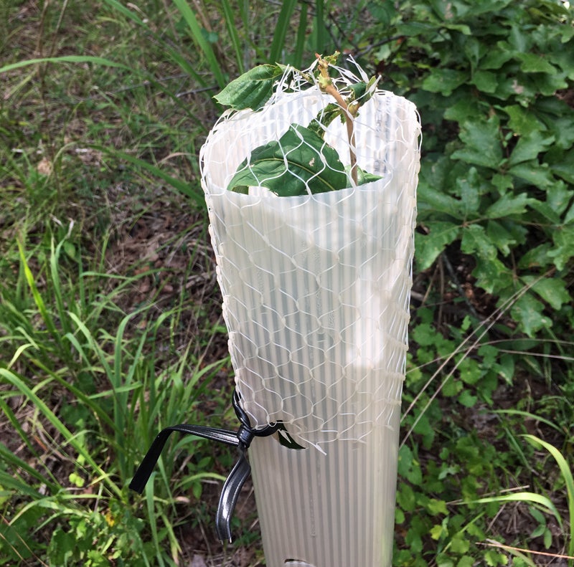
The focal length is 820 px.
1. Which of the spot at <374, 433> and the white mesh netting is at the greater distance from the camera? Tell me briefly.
The spot at <374, 433> is the farther one.
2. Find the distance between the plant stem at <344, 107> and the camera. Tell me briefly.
It's about 45.5 cm away.
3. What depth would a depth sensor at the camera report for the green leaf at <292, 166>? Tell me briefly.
44.6 cm, roughly.
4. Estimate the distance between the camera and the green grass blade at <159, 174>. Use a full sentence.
The camera is 76.6 cm from the green grass blade at <159, 174>.
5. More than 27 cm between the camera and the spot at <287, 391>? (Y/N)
Y
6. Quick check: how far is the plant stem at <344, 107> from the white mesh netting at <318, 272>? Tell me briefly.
Around 9.3 cm.
